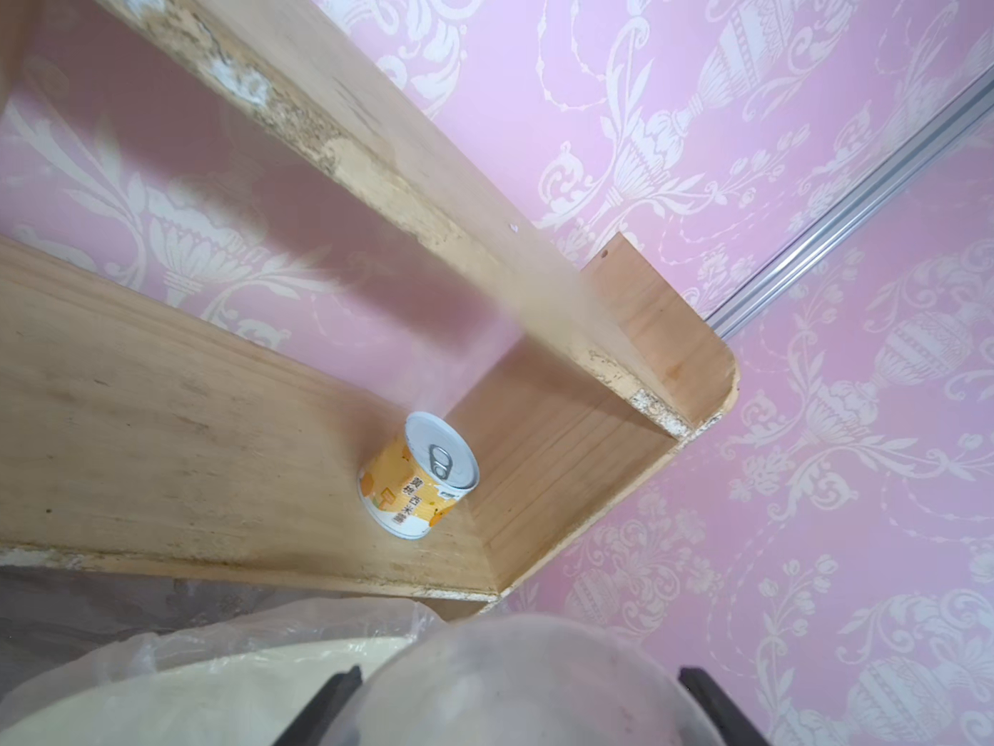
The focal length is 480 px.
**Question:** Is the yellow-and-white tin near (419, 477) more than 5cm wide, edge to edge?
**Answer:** yes

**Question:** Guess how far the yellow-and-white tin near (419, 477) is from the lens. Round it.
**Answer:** I'd estimate 0.35m.

